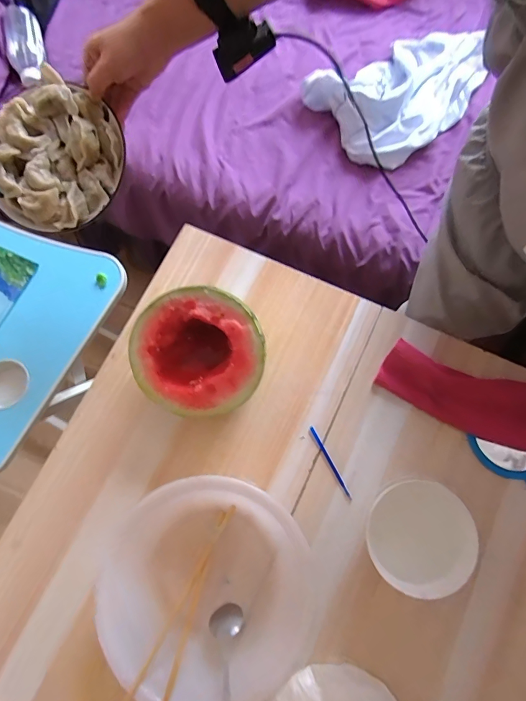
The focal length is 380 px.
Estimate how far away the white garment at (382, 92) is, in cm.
73.3
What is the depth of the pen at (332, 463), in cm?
53.8
